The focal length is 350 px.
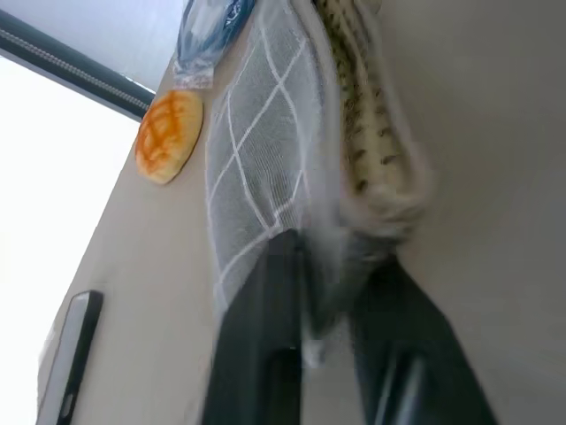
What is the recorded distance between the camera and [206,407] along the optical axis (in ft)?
0.182

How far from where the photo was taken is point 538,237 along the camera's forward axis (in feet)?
0.321

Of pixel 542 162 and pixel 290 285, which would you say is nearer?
pixel 290 285

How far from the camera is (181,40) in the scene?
0.392 m

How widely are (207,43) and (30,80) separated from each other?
43.7cm

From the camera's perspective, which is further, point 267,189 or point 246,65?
point 246,65

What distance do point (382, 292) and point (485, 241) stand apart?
0.200 feet

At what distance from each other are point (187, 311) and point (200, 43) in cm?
26.9

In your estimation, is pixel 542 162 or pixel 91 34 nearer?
pixel 542 162

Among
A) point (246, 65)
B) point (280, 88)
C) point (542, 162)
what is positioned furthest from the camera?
point (246, 65)

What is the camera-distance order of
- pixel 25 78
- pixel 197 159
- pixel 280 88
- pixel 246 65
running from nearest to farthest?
1. pixel 280 88
2. pixel 246 65
3. pixel 197 159
4. pixel 25 78

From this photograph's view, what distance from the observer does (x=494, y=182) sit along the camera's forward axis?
0.111 m

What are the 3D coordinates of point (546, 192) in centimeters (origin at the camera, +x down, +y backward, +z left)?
(-0.6, -10.0, -7.7)

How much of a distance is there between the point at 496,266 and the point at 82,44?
736mm

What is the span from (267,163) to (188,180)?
0.630 ft

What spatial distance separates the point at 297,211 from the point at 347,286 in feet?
0.101

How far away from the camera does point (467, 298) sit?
10.6 cm

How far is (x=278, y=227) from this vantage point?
0.112 meters

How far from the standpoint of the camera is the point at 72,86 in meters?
0.619

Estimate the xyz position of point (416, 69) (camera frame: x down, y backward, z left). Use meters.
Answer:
(-0.061, -0.146, -0.057)

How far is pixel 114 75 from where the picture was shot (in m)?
0.649

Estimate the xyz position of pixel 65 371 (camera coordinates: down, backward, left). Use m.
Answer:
(0.165, -0.358, 0.226)

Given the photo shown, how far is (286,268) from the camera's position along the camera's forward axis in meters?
0.069
